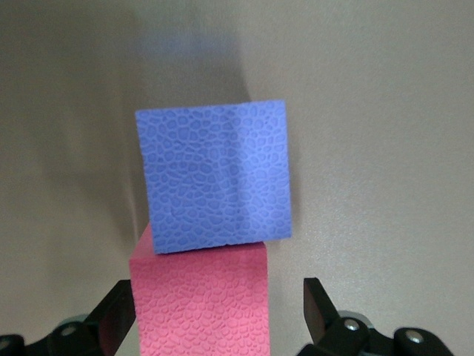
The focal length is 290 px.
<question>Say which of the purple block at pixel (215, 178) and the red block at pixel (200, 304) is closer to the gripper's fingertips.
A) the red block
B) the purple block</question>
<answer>A</answer>
